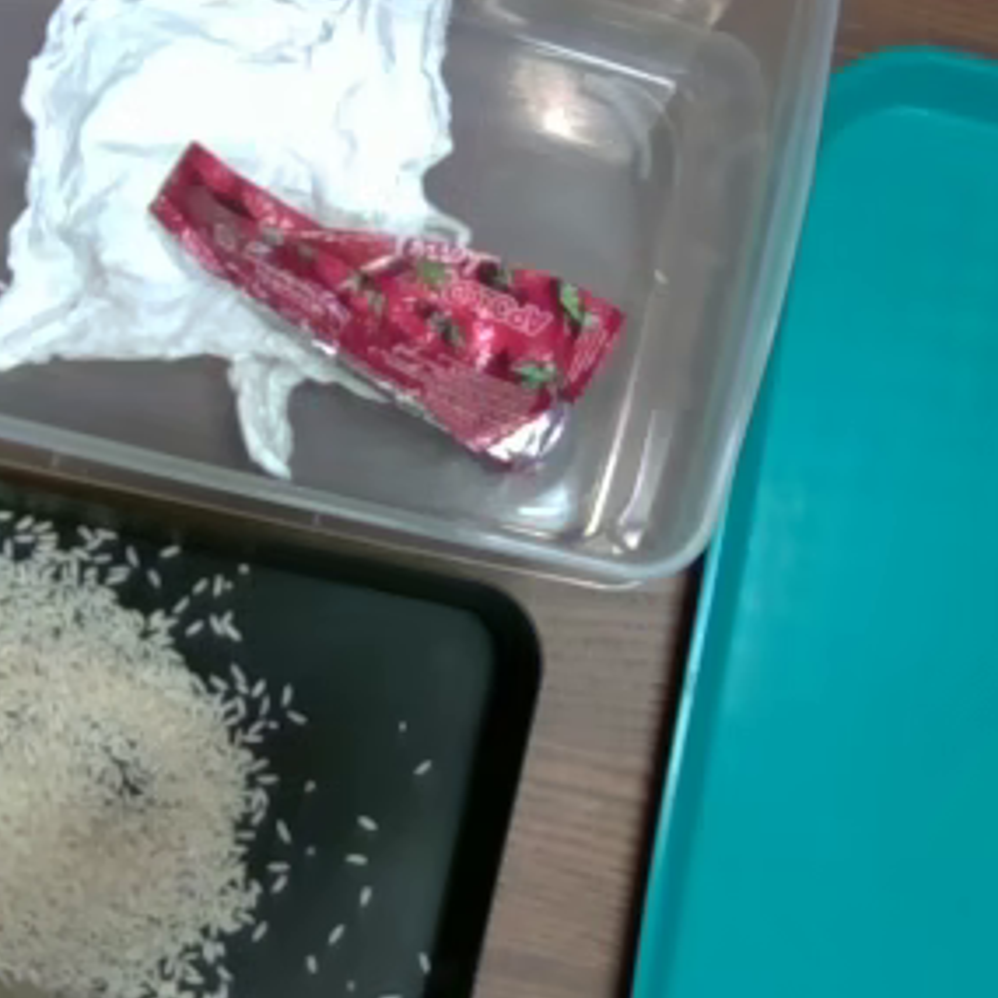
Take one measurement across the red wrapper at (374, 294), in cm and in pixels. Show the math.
Real size ≈ 13.2 cm
Opposite edges: (167, 190), (580, 397)
Apparent size = sqrt((580 - 167)^2 + (397 - 190)^2) = 462 px
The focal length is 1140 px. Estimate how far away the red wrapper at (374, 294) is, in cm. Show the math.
Distance = focal length * real size / apparent size = 1140 * 13.2 / 462 = 32.6 cm
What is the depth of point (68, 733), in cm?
36.4
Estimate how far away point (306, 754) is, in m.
0.372
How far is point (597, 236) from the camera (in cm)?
38.0
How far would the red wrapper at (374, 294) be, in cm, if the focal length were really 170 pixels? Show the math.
Distance = focal length * real size / apparent size = 170 * 13.2 / 462 = 4.9 cm
